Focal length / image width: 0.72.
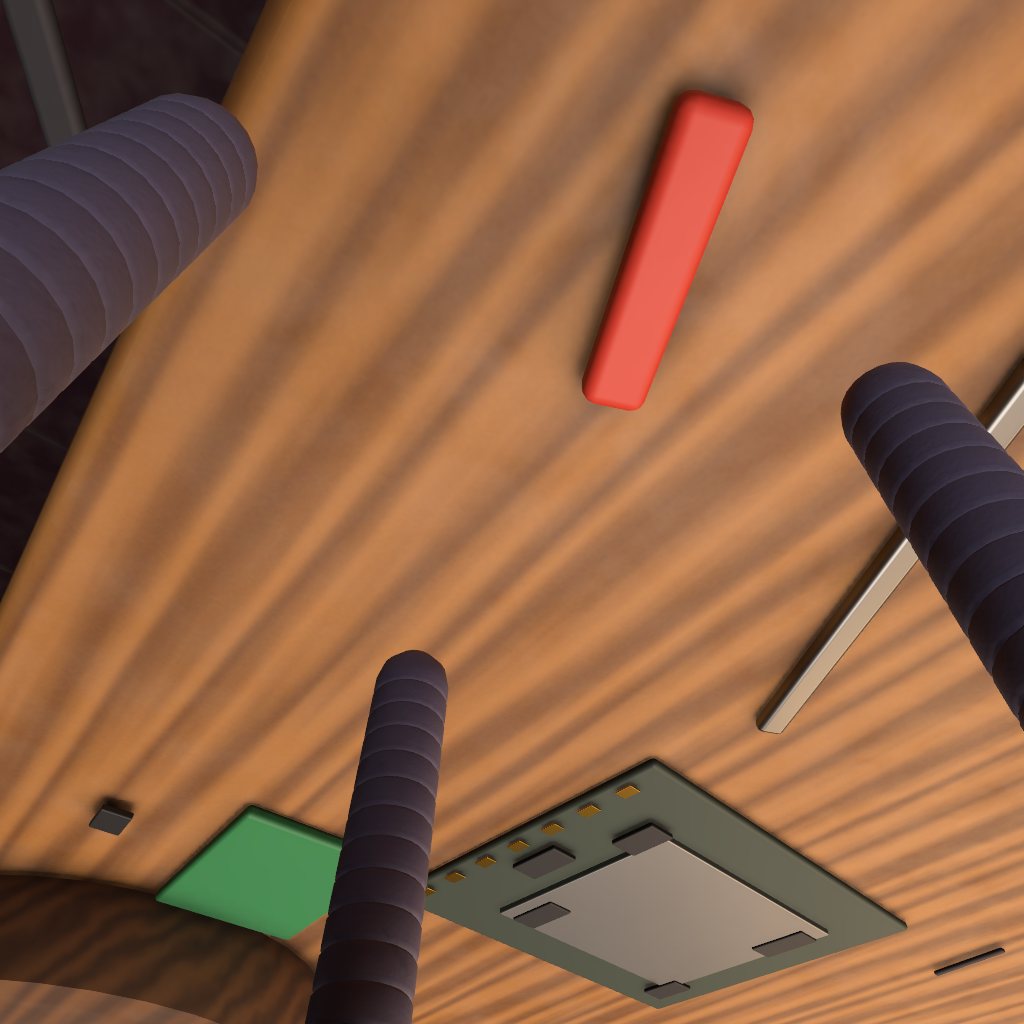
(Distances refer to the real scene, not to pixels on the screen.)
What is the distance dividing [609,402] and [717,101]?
9.1 centimetres

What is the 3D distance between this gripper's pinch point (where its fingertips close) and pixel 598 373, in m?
0.109

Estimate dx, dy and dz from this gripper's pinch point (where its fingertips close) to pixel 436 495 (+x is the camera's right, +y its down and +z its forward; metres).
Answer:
(-0.029, 0.007, 0.149)

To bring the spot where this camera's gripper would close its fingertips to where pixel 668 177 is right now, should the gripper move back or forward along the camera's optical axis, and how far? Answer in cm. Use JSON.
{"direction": "forward", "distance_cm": 6.3}

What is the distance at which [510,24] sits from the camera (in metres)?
0.193

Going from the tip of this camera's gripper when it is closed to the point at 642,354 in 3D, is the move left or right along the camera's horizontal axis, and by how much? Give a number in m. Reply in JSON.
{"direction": "right", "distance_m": 0.042}

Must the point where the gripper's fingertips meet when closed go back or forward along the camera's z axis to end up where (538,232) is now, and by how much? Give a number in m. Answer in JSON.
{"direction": "forward", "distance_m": 0.086}

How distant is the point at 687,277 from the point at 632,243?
1.9 cm

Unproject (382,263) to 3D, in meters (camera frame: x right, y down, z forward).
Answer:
(-0.041, -0.078, 0.233)

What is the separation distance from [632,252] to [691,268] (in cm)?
1.8

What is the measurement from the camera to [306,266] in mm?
234

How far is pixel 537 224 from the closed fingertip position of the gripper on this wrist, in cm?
11.2

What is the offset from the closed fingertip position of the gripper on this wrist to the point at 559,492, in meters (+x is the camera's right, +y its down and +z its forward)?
(0.019, 0.006, 0.147)

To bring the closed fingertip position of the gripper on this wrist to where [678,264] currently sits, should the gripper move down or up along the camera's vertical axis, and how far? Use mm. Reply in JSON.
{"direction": "up", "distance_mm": 59}

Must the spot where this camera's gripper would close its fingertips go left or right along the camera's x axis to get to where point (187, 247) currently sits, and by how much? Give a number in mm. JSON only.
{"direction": "left", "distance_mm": 36}

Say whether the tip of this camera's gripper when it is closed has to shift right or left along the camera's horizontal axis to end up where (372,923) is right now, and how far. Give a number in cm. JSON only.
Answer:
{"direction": "left", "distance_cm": 2.3}

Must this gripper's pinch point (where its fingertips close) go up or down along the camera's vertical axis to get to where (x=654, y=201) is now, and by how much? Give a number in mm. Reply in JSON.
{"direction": "up", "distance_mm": 73}

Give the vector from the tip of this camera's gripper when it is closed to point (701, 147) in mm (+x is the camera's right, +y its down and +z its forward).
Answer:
(51, -84, 58)

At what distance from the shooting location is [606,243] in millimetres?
228

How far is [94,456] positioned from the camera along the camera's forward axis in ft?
0.921
